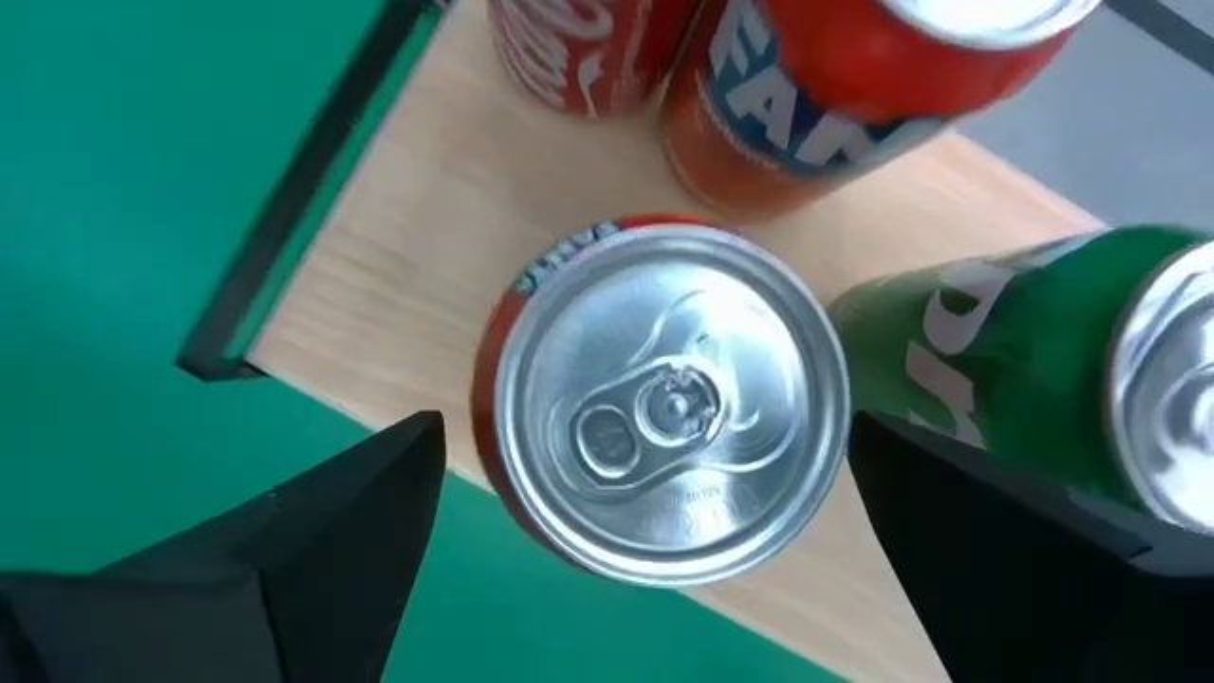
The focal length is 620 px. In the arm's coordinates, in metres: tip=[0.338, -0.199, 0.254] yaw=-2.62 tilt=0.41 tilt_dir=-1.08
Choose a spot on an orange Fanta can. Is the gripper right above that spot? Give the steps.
Orange Fanta can: at (664, 418)
Where the gripper would land: (663, 441)
Gap right in the picture ~ -0.001 m
Gap up in the picture ~ 0.005 m
Picture right, in the arm's axes = (cos(yaw), sin(yaw)) = (cos(-2.62), sin(-2.62)) = (-0.867, -0.498)
Picture up, in the arm's axes = (-sin(yaw), cos(yaw)) = (0.498, -0.867)
Move = gap right * picture right + gap up * picture up = -0.001 * (-0.867, -0.498) + 0.005 * (0.498, -0.867) = (0.003, -0.004) m
Goal = tip + move = (0.338, -0.199) + (0.003, -0.004) = (0.341, -0.203) m
Length of the move = sqrt(0.003**2 + (-0.004)**2) = 0.005 m
Lined up (within 0.02 m)? 0.005 < 0.02, so yes
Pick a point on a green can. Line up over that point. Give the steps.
Green can: at (1034, 382)
Where the gripper would land: (663, 441)
Gap right in the picture ~ 0.067 m
Gap up in the picture ~ 0.011 m
Picture right, in the arm's axes = (cos(yaw), sin(yaw)) = (cos(-2.62), sin(-2.62)) = (-0.867, -0.498)
Picture up, in the arm's axes = (-sin(yaw), cos(yaw)) = (0.498, -0.867)
Move = gap right * picture right + gap up * picture up = 0.067 * (-0.867, -0.498) + 0.011 * (0.498, -0.867) = (-0.053, -0.043) m
Goal = tip + move = (0.338, -0.199) + (-0.053, -0.043) = (0.285, -0.242) m
Length of the move = sqrt((-0.053)**2 + (-0.043)**2) = 0.068 m
Already lined up (within 0.02 m)? 0.068 >= 0.02, so no
